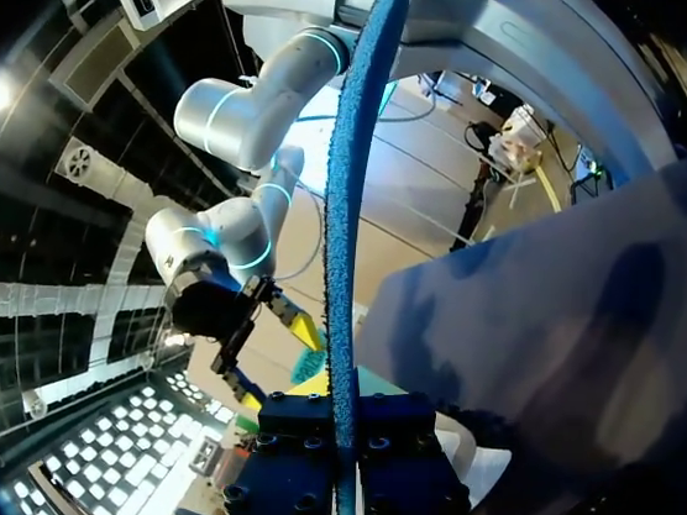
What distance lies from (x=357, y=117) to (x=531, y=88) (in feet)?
1.878

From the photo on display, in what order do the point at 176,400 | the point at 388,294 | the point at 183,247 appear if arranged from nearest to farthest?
the point at 183,247 → the point at 388,294 → the point at 176,400

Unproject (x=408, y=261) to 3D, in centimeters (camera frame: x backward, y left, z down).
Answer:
(-219.4, -55.5, 3.0)

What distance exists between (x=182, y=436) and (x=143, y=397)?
1716mm

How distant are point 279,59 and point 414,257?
2018mm

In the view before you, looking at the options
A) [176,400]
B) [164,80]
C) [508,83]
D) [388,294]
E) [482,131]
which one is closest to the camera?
[508,83]

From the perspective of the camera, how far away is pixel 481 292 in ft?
1.097

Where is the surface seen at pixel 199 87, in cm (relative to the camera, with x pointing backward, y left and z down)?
(-30.1, 22.7, -27.2)

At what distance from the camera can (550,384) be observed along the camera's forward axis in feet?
0.476

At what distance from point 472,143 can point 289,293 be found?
7.500 feet

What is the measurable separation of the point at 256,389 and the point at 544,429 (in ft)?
0.920

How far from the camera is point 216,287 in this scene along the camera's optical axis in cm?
24.9

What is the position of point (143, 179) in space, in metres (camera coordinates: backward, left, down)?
(-4.031, 4.083, -1.640)

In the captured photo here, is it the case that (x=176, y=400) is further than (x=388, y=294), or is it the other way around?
(x=176, y=400)

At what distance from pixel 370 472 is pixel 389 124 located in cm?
264.1

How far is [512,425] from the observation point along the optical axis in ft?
0.514

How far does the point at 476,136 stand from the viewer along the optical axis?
6.985 ft

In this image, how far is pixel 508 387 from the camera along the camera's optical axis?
0.192 metres

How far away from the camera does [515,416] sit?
0.160m

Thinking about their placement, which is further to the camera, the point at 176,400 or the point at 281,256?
the point at 176,400

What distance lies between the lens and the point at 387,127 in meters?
2.275

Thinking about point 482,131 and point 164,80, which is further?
point 164,80

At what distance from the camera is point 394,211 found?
2202 mm
